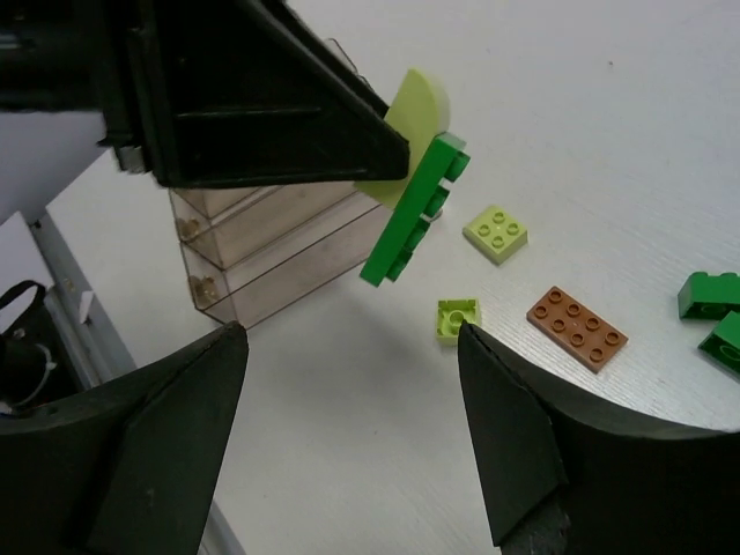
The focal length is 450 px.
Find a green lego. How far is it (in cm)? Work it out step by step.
Position in the image: (445, 161)
Edges: (375, 286), (458, 137)
Size in pixels = sqrt((458 - 375)**2 + (286 - 137)**2) = 171 px
Actual size ~ 6.5 cm
Depth = focal length * actual size / size in pixels = 450 * 6.5 / 171 = 17.1 cm
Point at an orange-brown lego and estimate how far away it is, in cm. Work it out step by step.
Position in the image: (559, 315)
Edges: (540, 300), (612, 356)
Size in pixels = sqrt((612 - 540)**2 + (356 - 300)**2) = 91 px
Actual size ~ 6.2 cm
Depth = focal length * actual size / size in pixels = 450 * 6.2 / 91 = 30.7 cm
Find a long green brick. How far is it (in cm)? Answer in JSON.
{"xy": [708, 297], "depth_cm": 28.5}
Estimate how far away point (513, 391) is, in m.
0.095
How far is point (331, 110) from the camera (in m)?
0.154
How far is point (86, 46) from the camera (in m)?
0.139
